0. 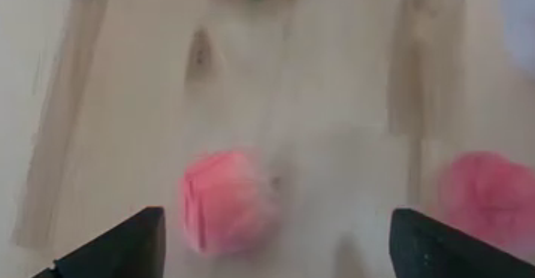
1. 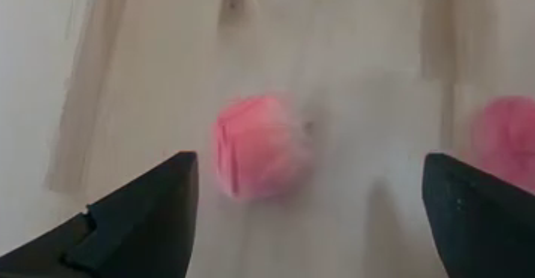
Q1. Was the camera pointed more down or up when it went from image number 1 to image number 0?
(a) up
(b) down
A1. a

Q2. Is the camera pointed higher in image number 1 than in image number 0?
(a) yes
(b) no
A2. b

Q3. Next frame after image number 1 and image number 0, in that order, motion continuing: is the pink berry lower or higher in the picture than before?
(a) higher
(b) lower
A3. b

